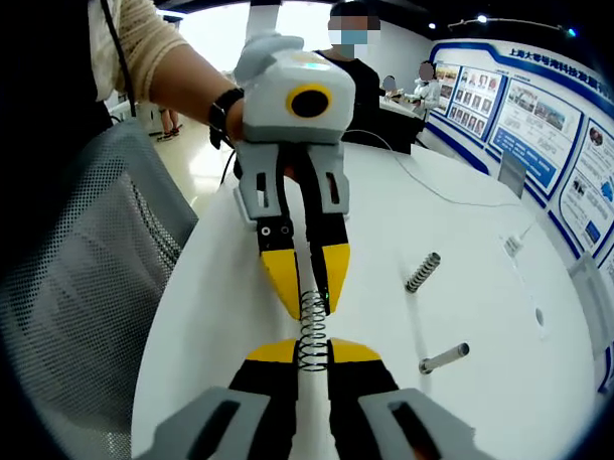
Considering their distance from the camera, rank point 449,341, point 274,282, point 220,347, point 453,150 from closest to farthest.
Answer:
point 274,282
point 220,347
point 449,341
point 453,150

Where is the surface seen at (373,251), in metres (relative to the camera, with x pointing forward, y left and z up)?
(0.255, -0.083, -0.026)

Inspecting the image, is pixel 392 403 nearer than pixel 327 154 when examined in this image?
Yes

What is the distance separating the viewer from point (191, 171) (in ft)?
5.848

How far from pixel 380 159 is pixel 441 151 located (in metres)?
3.272

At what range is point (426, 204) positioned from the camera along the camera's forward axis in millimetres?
363

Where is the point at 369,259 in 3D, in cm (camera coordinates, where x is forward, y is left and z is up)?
(24.5, -7.5, -3.5)

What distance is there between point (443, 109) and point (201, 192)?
3.779 m

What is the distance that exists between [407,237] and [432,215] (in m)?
0.106

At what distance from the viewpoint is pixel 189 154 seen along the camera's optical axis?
2.058 m

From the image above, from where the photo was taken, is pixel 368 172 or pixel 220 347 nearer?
pixel 220 347

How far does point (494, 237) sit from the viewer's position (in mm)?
333

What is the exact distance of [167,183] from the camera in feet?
0.693

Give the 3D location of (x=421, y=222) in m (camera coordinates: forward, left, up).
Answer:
(0.315, -0.188, 0.013)

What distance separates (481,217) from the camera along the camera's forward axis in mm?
380

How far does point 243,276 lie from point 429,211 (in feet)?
1.098

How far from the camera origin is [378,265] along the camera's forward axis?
0.785 feet

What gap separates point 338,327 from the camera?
177 millimetres

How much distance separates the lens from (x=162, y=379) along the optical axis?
0.112m

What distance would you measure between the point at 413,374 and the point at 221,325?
0.182 metres

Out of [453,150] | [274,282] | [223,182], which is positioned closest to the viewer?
[274,282]

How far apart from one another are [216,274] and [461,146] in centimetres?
337.9
